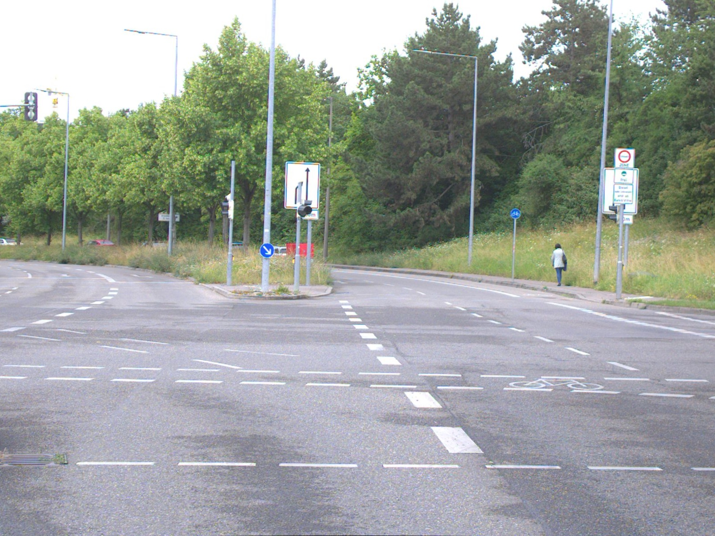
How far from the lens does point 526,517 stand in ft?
27.9

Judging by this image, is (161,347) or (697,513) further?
(161,347)

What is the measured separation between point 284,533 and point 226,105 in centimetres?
5589

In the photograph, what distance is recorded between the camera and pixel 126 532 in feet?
26.2

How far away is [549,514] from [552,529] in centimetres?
35

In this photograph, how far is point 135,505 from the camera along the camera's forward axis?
8.81m

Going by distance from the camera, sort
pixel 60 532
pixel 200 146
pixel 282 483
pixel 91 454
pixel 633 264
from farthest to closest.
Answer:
1. pixel 200 146
2. pixel 633 264
3. pixel 91 454
4. pixel 282 483
5. pixel 60 532

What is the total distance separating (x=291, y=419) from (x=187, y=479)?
337cm

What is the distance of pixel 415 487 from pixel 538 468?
1.23 m

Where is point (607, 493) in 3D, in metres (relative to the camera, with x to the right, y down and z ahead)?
(1.54, 1.38, 9.44)

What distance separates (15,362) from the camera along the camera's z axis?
1865cm

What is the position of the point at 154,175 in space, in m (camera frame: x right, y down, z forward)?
(-10.34, -4.69, 77.88)

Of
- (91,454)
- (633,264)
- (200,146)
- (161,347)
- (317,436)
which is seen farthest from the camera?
(200,146)

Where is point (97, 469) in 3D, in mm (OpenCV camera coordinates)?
(-1715, 1319, 10083)

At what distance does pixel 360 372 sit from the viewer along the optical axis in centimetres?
1818

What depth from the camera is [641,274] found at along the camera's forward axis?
171ft

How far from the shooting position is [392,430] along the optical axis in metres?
12.4

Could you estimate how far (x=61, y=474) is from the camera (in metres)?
9.84

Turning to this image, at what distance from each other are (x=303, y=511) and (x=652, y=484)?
2.43 meters

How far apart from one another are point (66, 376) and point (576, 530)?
9768 millimetres

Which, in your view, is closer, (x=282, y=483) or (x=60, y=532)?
(x=60, y=532)

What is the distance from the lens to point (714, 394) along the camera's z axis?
16066mm
